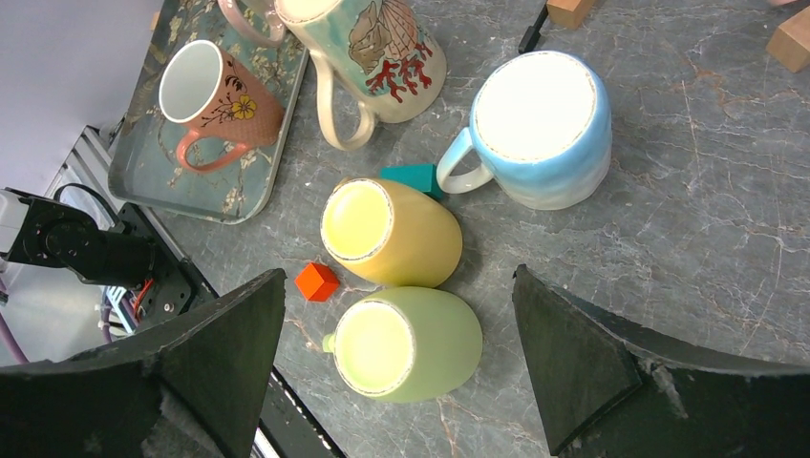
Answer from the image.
With one ping from a sonar on the camera, would it pick up the echo off the blue-grey mug at (538, 134) before the one off the small wooden block at (316, 281)? -> yes
To slide the blue-grey mug at (538, 134) toward the yellow mug at (389, 231), which way should I push it, right or left, from the camera's view? -> left
Would a student be correct in claiming the camera is closer to the small wooden block at (316, 281) than to the blue-grey mug at (538, 134)? -> no
Suppose the yellow mug at (389, 231) is to be moved into the blue-grey mug at (538, 134)'s column of the photo. Is the needed shift toward the right? -> yes
If the photo is trimmed a little at a time from the top, which of the yellow mug at (389, 231) or the blue-grey mug at (538, 134) gets cut off first? -> the blue-grey mug
Sweeping your gaze up the frame from its lower edge, which would you notice first, the blue-grey mug at (538, 134) or the yellow mug at (389, 231)? -> the yellow mug
